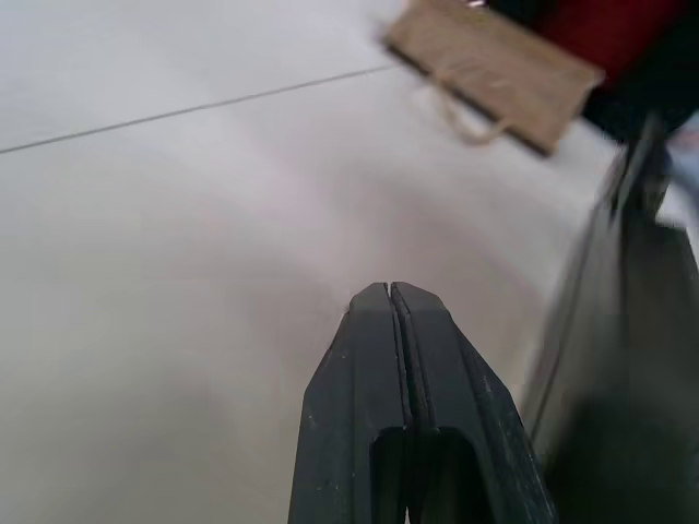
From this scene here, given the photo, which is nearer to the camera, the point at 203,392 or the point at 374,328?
the point at 374,328

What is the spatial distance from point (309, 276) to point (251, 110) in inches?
4.05

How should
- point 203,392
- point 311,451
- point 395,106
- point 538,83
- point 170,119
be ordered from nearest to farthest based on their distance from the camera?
point 311,451
point 203,392
point 170,119
point 395,106
point 538,83

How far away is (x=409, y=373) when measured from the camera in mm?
65

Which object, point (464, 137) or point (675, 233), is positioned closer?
point (675, 233)

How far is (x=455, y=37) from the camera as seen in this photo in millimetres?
413

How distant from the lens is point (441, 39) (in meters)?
0.407

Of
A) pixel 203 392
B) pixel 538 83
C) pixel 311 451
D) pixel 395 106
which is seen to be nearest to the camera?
pixel 311 451

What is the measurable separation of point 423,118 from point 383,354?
0.908 feet

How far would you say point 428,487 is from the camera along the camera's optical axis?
0.062 m

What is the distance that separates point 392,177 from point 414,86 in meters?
0.153

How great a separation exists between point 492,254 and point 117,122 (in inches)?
7.09

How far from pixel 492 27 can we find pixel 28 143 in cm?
43.5

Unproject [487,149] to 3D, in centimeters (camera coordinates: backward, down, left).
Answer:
(-33.0, -8.8, -10.6)

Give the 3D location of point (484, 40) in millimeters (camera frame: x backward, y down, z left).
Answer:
(-423, -220, -133)

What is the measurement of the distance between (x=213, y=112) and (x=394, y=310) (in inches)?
6.25

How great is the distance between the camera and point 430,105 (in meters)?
0.337

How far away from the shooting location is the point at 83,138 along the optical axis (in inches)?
6.06

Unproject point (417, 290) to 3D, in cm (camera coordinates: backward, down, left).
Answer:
(-8.7, 0.6, -1.4)

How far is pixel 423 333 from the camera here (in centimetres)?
7.1

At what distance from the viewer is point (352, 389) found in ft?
0.206

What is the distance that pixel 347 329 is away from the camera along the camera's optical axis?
0.074 metres

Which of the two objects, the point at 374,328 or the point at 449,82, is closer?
the point at 374,328
